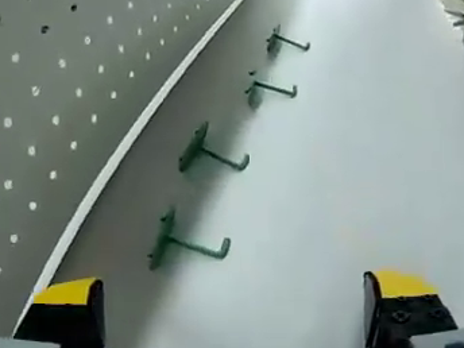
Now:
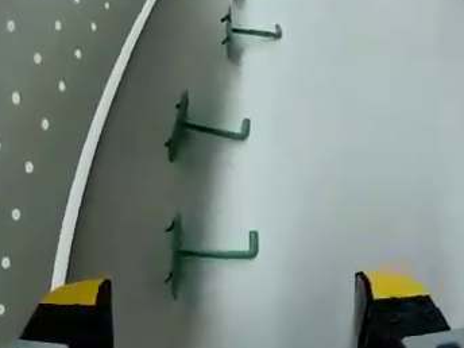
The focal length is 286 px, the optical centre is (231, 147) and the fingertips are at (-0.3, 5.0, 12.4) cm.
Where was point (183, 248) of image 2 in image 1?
[171, 236]
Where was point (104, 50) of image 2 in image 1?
[138, 94]
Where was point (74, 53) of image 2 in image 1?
[110, 93]
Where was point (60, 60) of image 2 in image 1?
[95, 97]
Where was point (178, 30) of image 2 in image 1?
[214, 76]
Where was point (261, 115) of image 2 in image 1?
[262, 154]
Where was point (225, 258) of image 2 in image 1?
[201, 252]
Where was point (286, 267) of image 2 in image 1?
[246, 272]
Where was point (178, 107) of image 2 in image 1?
[197, 133]
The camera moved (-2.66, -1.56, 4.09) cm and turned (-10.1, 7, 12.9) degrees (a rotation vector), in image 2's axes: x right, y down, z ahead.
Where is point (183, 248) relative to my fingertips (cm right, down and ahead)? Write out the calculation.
In image 1: (171, 236)
Lens distortion: small
Without the rotation = (171, 236) rotated by (10.1, -7, -12.9) degrees = (153, 200)
Disparity in y = 200 − 248 = -48 px
Pixels from centre = 200 − 147 = 53 px
Depth = (focal length × move down − pixels from centre × move ahead) / disparity = (286 × (-1.56) − 53 × 4.09) / (-48) = (-446.16 − 216.77) / (-48) = -662.93 / (-48) = 13.8 cm
Right of the camera ≈ -2.4 cm
Down from the camera ≈ 5.1 cm
Offset = (right, down, depth) − fingertips = (-2.4, 5.1, 13.8) − (-0.3, 5.0, 12.4) = (-2.1, 0.1, 1.4) cm
Is that point where the fingertips would close? maybe
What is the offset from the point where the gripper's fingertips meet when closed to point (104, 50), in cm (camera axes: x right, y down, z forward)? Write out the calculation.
In image 1: (138, 94)
Lens distortion: too large to triangulate
Depth ≈ 18.5 cm
Right of the camera ≈ -9.2 cm
Down from the camera ≈ -7.1 cm
Offset = (right, down, depth) − fingertips = (-9.2, -7.1, 18.5) − (-0.3, 5.0, 12.4) = (-8.9, -12.1, 6.1) cm
Is that point where the fingertips would close? no
